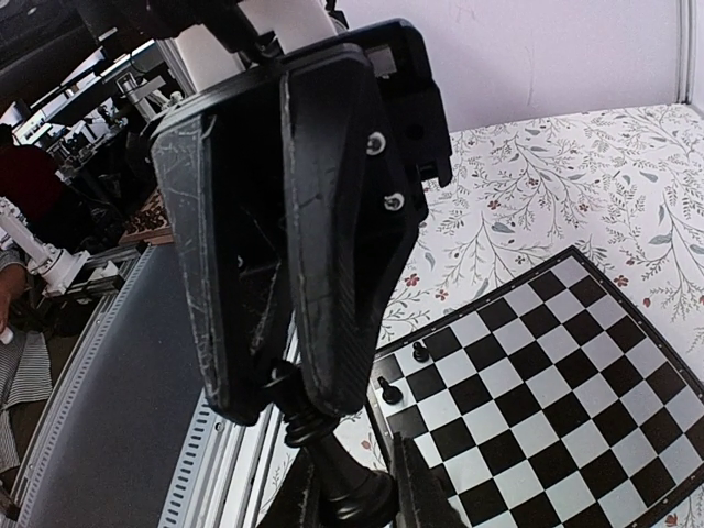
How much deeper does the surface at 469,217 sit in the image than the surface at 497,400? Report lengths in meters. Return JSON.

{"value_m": 0.195}

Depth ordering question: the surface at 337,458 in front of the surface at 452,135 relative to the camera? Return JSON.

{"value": true}

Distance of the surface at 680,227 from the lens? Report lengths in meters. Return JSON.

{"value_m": 0.344}

